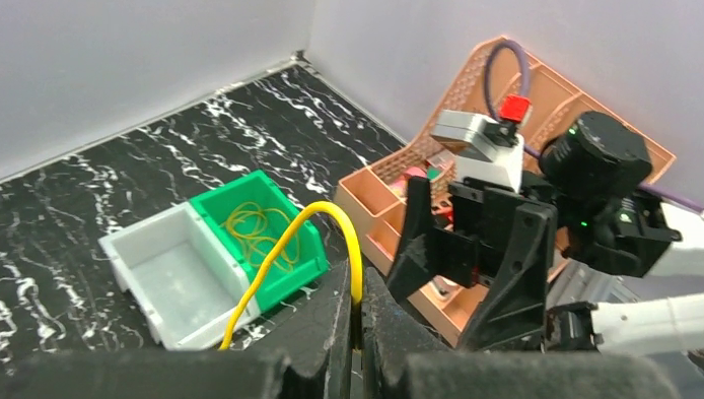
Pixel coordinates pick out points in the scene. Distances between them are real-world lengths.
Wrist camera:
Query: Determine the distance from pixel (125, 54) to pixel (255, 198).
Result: Approximately 311 millimeters.
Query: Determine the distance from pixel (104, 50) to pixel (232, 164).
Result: Approximately 256 millimeters.
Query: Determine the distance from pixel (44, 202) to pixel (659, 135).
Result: Approximately 915 millimeters.
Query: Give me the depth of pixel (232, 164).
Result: Estimated at 777 millimeters.
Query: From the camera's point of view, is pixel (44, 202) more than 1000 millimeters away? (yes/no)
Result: no
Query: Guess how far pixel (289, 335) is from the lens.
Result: 82 millimeters.
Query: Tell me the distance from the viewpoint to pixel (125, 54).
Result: Around 711 millimeters.
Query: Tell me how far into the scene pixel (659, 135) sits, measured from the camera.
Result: That's 639 millimeters.
